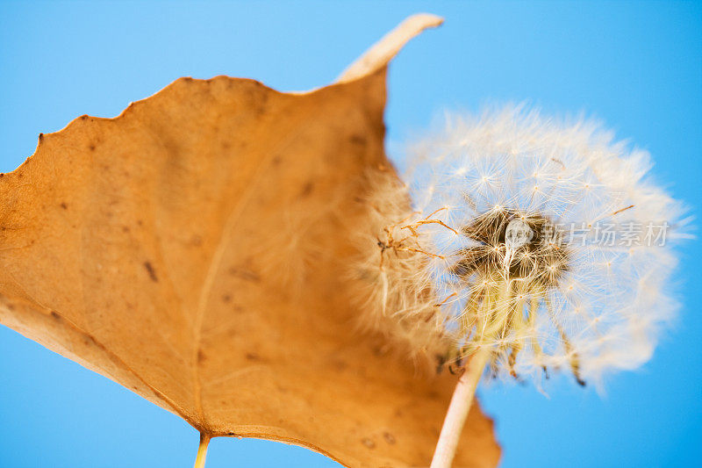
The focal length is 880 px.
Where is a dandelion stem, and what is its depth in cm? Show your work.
Location: (459, 409)
Edge pixels: (438, 467), (483, 347)
Size in pixels = √((483 - 438)² + (467 - 347)²) = 128 px
True size ≈ 1.7 cm
Depth = focal length · true size / size in pixels = 880 · 1.7 / 128 = 11.7 cm
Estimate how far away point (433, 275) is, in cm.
12.2
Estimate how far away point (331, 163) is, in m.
0.124
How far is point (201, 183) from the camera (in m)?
0.112
